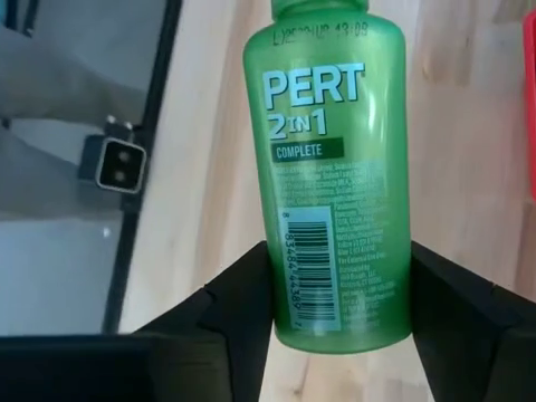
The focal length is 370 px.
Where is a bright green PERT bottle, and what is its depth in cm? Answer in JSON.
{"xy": [328, 168], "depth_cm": 8.2}
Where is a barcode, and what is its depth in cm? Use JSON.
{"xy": [312, 262], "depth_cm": 8.7}
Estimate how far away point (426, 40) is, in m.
0.277
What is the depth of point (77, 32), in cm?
148.7
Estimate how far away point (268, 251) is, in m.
0.095
